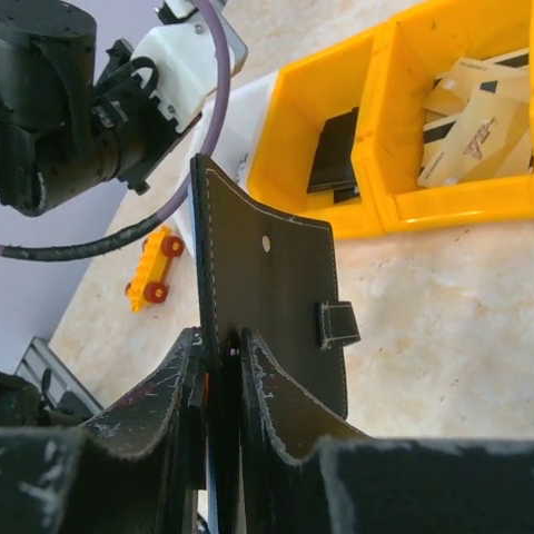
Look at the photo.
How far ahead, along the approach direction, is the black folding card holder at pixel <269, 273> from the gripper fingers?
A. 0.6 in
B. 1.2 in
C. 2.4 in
B
